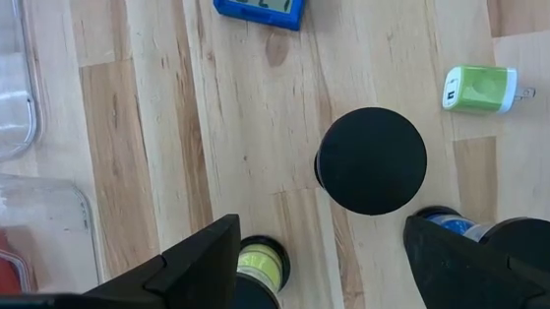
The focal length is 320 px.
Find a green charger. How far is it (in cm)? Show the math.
Position in the image: (478, 89)
Edge pixels: (487, 111), (489, 66)
Span in pixels = sqrt((489 - 487)^2 + (111 - 66)^2) = 45 px
Real span: about 2.8 cm
Depth = focal length * real span / span in pixels = 320 * 2.8 / 45 = 19.9 cm
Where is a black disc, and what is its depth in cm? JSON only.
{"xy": [371, 160], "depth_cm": 13.6}
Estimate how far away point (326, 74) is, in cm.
23.4
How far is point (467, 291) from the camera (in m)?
0.074
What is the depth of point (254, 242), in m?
0.233
